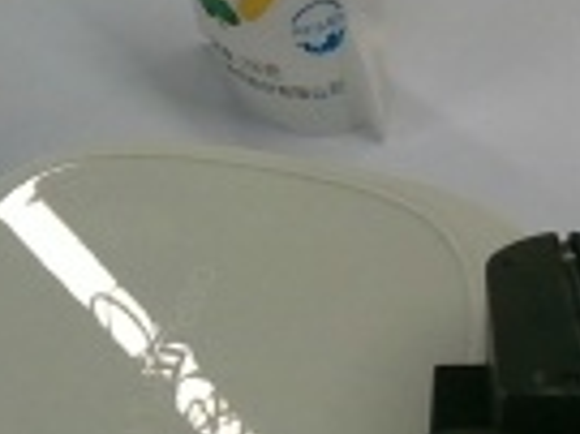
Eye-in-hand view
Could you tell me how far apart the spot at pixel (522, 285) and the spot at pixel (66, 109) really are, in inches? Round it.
about 11 in

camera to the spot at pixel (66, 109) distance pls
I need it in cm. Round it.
about 36 cm

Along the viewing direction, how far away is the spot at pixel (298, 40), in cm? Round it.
about 30 cm

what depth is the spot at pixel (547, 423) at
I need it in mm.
about 76 mm

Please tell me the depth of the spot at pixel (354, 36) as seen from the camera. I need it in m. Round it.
about 0.30 m

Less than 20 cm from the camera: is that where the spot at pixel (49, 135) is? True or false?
false

